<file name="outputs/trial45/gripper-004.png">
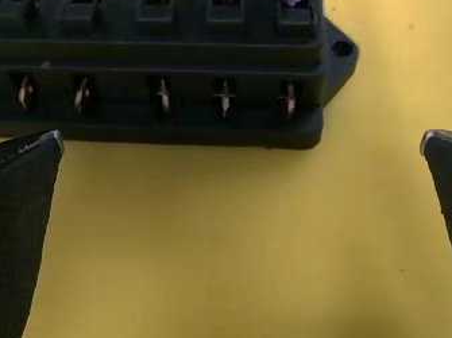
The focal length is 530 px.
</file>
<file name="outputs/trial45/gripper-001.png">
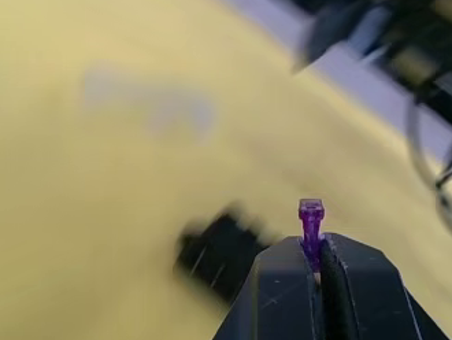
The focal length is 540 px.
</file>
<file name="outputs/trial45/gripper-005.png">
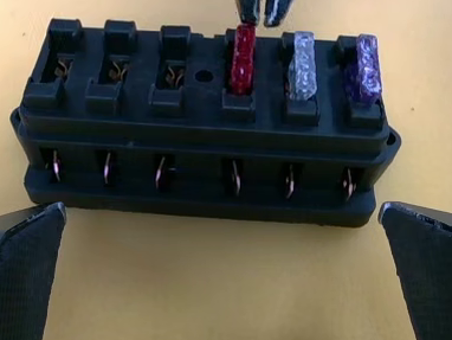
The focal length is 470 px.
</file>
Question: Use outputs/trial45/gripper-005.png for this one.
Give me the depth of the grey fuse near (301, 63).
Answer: Roughly 4.6 in.

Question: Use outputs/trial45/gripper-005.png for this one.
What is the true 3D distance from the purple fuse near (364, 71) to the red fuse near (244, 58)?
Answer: Roughly 1.1 in.

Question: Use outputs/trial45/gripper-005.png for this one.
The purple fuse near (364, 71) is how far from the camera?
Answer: 4.5 in or so.

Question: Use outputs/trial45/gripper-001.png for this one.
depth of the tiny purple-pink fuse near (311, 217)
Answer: About 3.9 in.

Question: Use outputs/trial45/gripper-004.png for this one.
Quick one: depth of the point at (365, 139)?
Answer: The point at (365, 139) sits about 5.3 in away.

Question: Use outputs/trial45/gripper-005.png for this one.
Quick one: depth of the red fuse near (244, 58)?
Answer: Maybe 4.5 in.

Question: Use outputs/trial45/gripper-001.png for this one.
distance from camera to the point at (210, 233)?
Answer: Somewhere near 11.7 in.

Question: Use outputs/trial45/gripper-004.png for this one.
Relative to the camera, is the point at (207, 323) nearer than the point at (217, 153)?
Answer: yes

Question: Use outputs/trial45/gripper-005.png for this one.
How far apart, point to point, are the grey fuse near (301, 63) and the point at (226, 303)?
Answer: It's about 2.5 in.

